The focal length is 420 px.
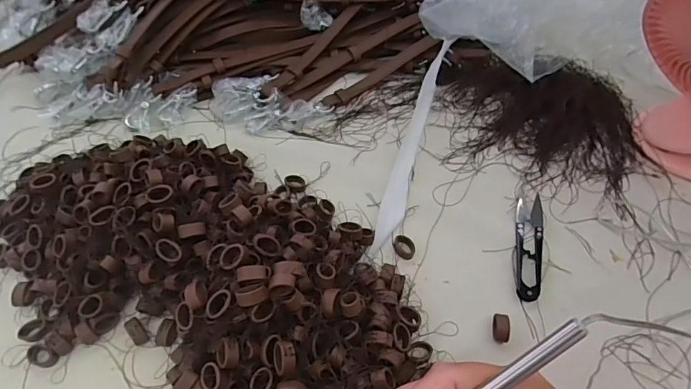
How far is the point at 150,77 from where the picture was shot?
46.8 cm

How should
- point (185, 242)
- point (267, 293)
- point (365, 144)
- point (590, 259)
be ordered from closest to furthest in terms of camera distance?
point (267, 293) < point (185, 242) < point (590, 259) < point (365, 144)

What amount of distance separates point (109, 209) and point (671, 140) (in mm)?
506

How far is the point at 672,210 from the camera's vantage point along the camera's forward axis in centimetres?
37.2

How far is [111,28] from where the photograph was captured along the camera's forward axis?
1.504ft

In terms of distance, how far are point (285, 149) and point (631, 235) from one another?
32.9cm

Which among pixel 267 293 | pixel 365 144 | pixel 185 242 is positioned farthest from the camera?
pixel 365 144

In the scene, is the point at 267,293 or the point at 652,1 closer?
the point at 267,293

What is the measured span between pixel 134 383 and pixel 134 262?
0.090 metres

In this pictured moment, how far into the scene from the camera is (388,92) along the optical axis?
1.553ft

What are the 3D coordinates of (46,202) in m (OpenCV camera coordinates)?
(-0.259, 0.007, 0.366)

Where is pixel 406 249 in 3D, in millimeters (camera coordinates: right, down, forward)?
(53, 48, 368)

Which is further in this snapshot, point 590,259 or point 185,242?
point 590,259

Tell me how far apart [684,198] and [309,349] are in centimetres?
35.5

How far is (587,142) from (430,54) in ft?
0.612

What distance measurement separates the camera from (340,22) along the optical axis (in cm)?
49.3

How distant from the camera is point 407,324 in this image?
1.025 feet

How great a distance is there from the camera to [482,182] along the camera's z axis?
0.408m

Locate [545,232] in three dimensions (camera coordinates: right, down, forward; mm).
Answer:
(175, 33, 368)

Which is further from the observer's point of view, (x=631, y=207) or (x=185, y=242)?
(x=631, y=207)

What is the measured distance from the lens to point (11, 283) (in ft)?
1.141

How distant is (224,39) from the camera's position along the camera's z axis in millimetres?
495

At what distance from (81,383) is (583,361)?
375 millimetres
